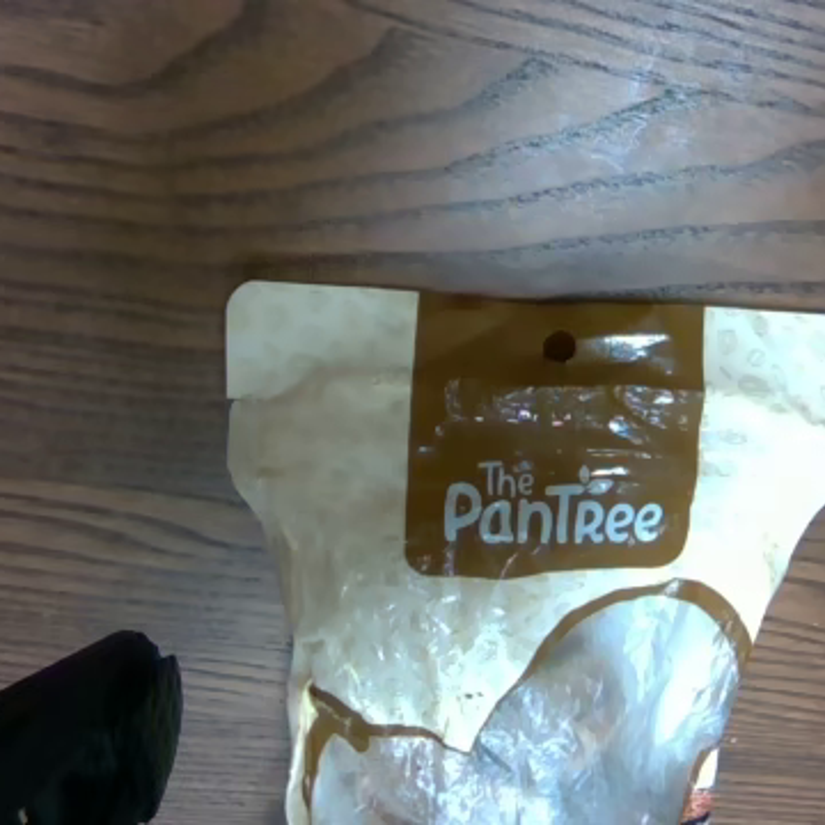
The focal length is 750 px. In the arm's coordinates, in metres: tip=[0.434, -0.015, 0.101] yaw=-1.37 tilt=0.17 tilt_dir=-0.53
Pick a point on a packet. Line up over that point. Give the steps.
Packet: pixel (535, 473)
Spot straight below the gripper: (477, 448)
Gap right in the picture ≈ 0.013 m
Gap up in the picture ≈ -0.006 m
Picture right, in the arm's axes = (cos(yaw), sin(yaw)) = (cos(-1.37), sin(-1.37)) = (0.199, -0.980)
Picture up, in the arm's axes = (-sin(yaw), cos(yaw)) = (0.980, 0.199)
Move = gap right × picture right + gap up × picture up = 0.013 × (0.199, -0.980) + (-0.006) × (0.980, 0.199) = (-0.003, -0.014) m
New position = tip + move = (0.434, -0.015) + (-0.003, -0.014) = (0.431, -0.029) m
Distance to move = √((-0.003)² + (-0.014)²) = 0.014 m
Lined up already (within 0.02 m)? 0.014 < 0.02, so yes
